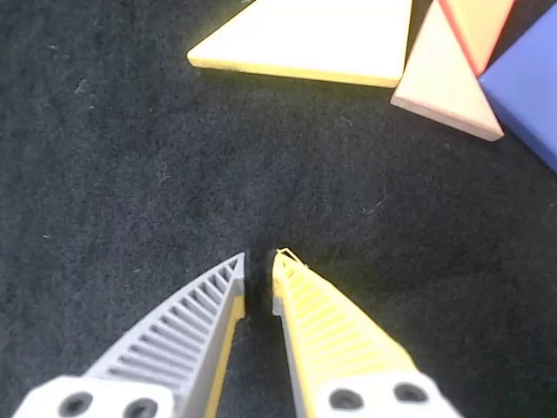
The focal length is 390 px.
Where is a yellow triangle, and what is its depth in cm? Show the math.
Pixel: (313, 39)
Edges: (197, 43), (406, 43)
Size in pixels = 406 - 197 = 209 px
Real size ≈ 6.5 cm
Depth = focal length * real size / size in pixels = 390 * 6.5 / 209 = 12.1 cm
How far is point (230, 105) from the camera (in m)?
0.133
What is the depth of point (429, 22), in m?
0.124
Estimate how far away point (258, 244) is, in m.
0.130
